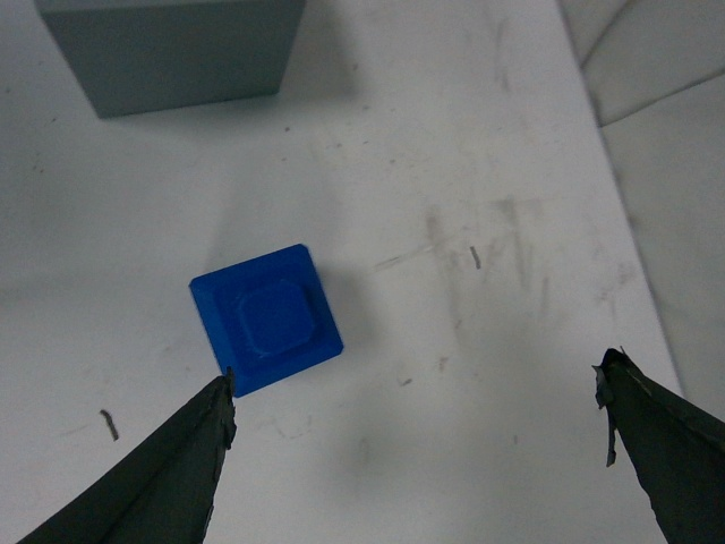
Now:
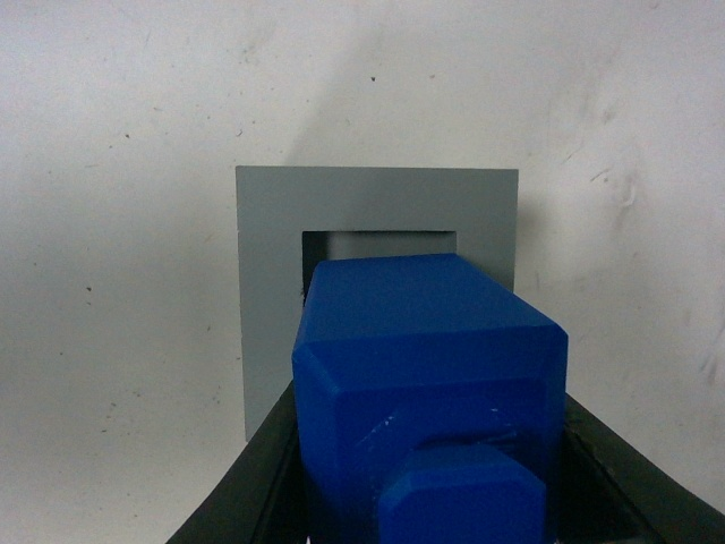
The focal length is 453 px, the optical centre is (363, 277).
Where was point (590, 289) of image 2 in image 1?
[383, 21]
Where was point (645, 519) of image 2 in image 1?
on the gripper
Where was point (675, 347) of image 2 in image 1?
[469, 64]
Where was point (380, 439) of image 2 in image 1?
moved
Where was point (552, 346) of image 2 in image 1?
on the gripper
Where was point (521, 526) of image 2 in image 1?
on the gripper
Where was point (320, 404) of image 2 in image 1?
on the gripper
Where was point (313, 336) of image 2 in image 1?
on the gripper
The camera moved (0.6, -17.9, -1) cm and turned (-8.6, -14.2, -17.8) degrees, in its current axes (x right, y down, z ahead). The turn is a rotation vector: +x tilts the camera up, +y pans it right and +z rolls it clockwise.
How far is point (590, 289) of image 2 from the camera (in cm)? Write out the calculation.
Match in image 1: (383, 21)
Lens distortion: small
Without the rotation = (383, 21) rotated by (8.6, 14.2, 17.8) degrees = (612, -58)
Disparity in y = -58 - 289 = -347 px
Pixels from centre = -58 - 277 = -335 px
Depth = (focal length * move down - pixels from centre * move ahead) / disparity = (453 * (-17.9) - (-335) * (-1)) / (-347) = (-8108.7 - 335) / (-347) = -8443.7 / (-347) = 24.3 cm
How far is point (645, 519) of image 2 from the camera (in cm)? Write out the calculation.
Match in image 1: it moves with the camera, so can't triangulate
Estimated depth ~ 6.0 cm
